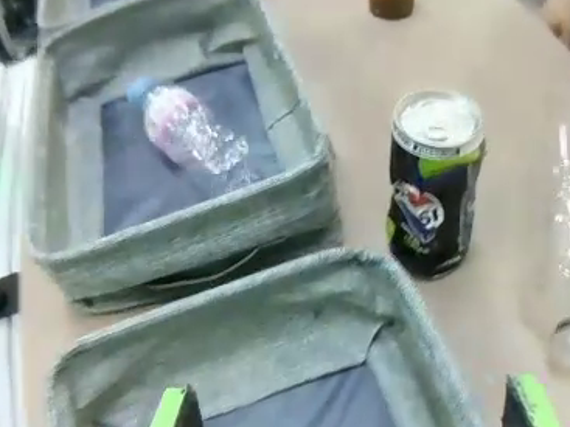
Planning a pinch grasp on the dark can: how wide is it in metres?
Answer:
0.054 meters.
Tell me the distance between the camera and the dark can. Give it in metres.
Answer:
0.336 meters.
